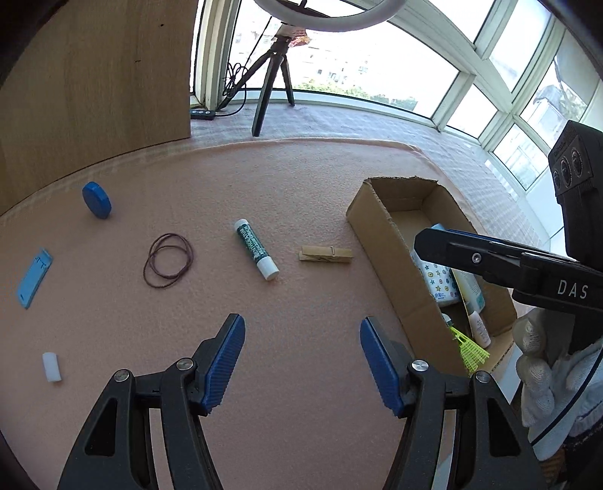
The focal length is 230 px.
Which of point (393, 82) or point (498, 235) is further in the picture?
point (393, 82)

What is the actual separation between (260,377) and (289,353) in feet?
0.11

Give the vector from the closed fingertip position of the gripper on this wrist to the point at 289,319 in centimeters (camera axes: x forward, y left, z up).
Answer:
(8.0, 1.2, -2.4)

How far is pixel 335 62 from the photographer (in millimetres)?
448

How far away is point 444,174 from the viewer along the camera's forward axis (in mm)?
482

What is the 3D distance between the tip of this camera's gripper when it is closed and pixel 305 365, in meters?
0.09

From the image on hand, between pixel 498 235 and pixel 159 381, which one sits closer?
pixel 159 381

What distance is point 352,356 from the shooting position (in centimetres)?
20.7

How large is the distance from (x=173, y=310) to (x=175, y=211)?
0.12 metres

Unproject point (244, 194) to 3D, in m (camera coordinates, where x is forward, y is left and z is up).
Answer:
(0.277, 0.073, 0.078)

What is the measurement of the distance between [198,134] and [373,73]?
549mm

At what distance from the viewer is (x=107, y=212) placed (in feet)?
0.65

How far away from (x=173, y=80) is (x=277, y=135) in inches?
8.29

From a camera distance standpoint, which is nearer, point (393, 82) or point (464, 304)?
point (464, 304)

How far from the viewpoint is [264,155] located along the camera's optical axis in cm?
32.9

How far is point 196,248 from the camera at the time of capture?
223mm

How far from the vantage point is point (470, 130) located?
969 mm

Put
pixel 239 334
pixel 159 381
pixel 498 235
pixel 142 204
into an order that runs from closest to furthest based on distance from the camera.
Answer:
pixel 159 381
pixel 239 334
pixel 142 204
pixel 498 235

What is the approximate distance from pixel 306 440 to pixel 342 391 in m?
0.06

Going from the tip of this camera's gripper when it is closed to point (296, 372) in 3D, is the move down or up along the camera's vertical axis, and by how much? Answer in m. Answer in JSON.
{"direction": "down", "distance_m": 0.067}

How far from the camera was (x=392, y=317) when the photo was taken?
0.24 meters

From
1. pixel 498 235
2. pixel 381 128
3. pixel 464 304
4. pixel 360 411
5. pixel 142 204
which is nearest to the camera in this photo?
pixel 360 411

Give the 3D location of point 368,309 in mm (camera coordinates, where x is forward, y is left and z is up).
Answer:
(238, -70, -56)

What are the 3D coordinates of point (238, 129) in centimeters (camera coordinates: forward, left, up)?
(35.9, 11.5, 22.8)

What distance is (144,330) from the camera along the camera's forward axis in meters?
0.17

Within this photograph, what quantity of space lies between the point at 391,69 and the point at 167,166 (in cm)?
69.8

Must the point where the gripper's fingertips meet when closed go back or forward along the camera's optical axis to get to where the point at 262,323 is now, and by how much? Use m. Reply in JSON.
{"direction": "forward", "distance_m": 0.072}
